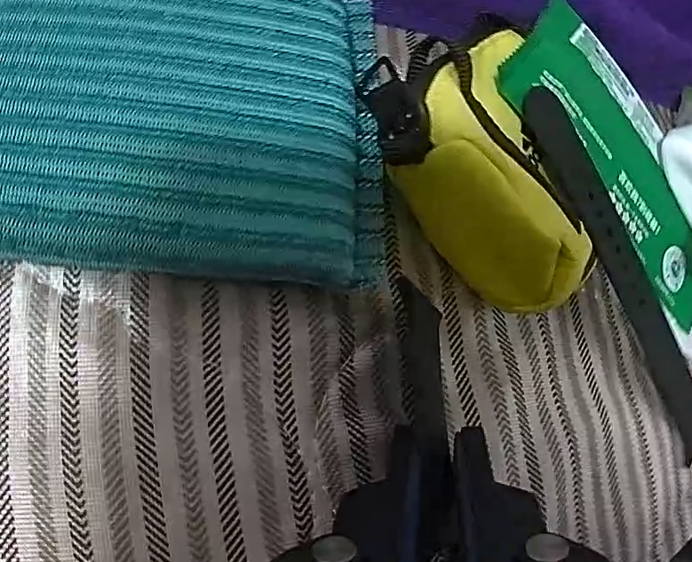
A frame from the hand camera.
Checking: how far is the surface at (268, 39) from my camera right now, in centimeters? approximately 12.9 centimeters
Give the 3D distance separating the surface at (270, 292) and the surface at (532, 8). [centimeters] approximately 13.0 centimeters
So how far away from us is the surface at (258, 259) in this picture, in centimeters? approximately 11.3 centimeters
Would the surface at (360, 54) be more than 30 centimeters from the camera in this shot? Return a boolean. false
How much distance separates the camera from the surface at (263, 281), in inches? approximately 5.0 inches
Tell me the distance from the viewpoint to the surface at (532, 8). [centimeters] approximately 16.3 centimeters
